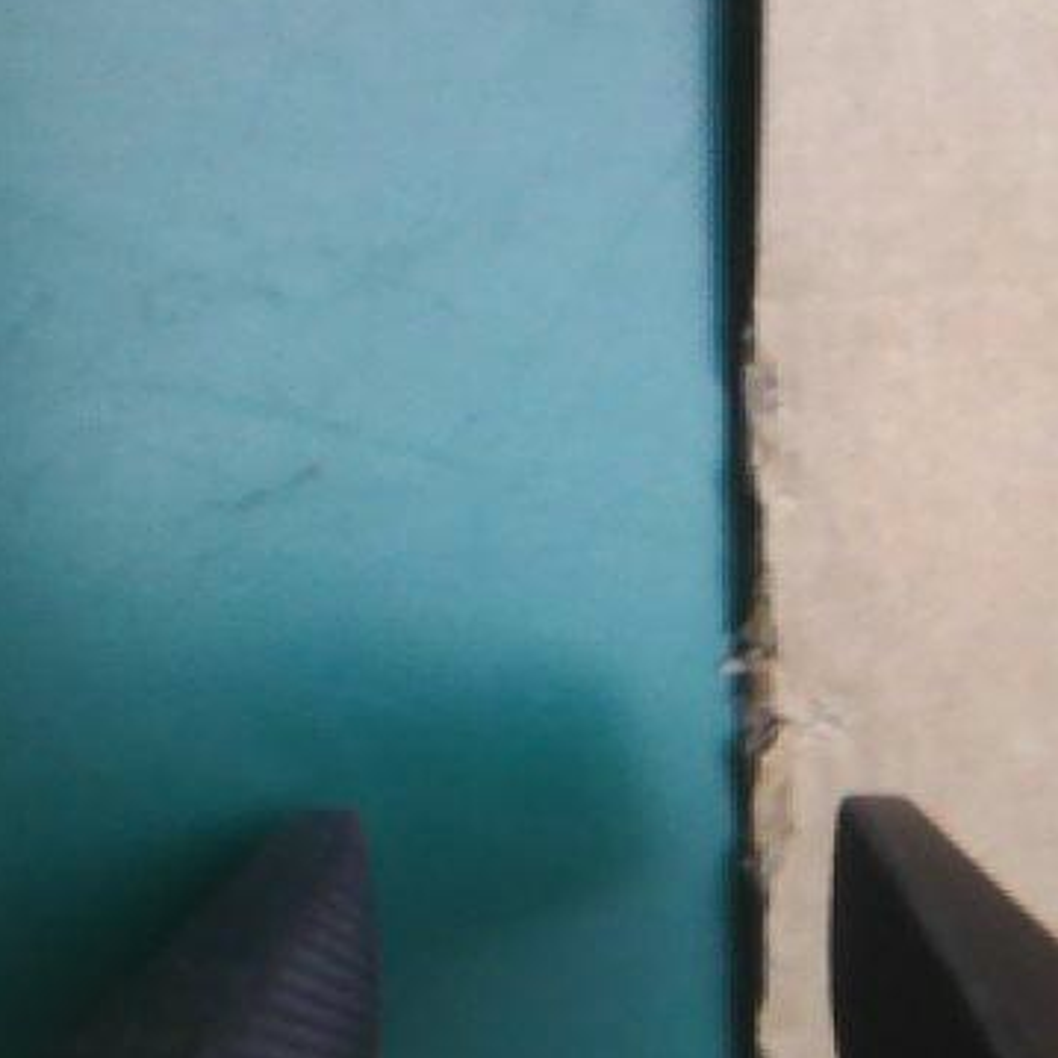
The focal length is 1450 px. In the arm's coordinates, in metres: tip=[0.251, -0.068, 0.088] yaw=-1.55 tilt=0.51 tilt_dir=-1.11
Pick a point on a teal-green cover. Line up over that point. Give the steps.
Teal-green cover: at (193, 414)
Going straight down, the gripper lands at: (532, 855)
Error right in the image: about -0.027 m
Error up in the image: about 0.042 m
Image right, in the arm's axes = (cos(yaw), sin(yaw)) = (cos(-1.55), sin(-1.55)) = (0.021, -1.000)
Image up, in the arm's axes = (-sin(yaw), cos(yaw)) = (1.000, 0.021)
Move = error right * image right + error up * image up = -0.027 * (0.021, -1.000) + 0.042 * (1.000, 0.021) = (0.041, 0.028) m
Target = tip + move = (0.251, -0.068) + (0.041, 0.028) = (0.292, -0.040) m
Distance to move = sqrt(0.041^2 + 0.028^2) = 0.050 m
Lined up before moving (within 0.02 m)? 0.050 >= 0.02, so no
